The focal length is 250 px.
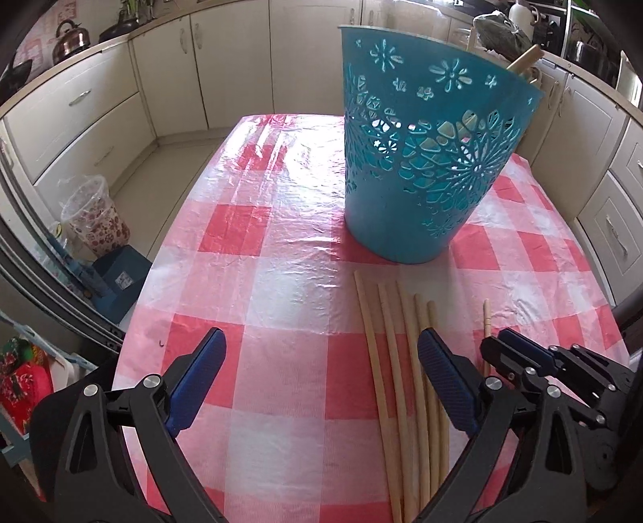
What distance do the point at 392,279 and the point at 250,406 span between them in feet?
0.44

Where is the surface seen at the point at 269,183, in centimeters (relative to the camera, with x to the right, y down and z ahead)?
(-5.1, -7.9, 24.0)

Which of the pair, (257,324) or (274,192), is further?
(274,192)

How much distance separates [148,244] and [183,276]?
76.8cm

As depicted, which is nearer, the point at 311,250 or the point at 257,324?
the point at 257,324

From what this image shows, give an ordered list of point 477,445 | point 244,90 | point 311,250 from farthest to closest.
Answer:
1. point 244,90
2. point 311,250
3. point 477,445

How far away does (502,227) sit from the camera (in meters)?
0.22

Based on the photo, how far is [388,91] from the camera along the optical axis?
93 millimetres

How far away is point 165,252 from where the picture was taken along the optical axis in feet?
0.60

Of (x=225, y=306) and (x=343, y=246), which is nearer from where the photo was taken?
(x=225, y=306)

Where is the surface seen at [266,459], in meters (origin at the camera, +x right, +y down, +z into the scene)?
(-0.030, 0.112, 0.105)

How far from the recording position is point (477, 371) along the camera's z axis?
7.2 centimetres

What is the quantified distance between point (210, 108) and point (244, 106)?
182mm

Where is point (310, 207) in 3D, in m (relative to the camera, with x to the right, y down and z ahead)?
(-0.009, -0.049, 0.223)

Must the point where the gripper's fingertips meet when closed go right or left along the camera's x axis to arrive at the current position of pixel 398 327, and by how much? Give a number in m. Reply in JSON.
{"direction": "right", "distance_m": 0.054}

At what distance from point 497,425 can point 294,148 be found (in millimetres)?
310

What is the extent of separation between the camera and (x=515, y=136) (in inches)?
3.50

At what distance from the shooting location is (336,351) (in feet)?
0.49

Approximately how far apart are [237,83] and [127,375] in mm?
1206

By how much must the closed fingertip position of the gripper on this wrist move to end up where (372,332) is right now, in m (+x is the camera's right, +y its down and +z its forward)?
(0.035, 0.011, 0.023)

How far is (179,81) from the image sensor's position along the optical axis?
82.3 centimetres

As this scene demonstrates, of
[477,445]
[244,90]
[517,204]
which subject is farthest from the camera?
[244,90]

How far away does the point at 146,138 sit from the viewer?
1.00 meters

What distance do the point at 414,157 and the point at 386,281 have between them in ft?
0.32

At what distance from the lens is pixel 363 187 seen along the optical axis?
0.16 metres

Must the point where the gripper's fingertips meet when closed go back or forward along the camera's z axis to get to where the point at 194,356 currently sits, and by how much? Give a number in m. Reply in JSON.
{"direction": "back", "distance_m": 0.047}

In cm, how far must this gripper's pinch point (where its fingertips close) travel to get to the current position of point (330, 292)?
4.6
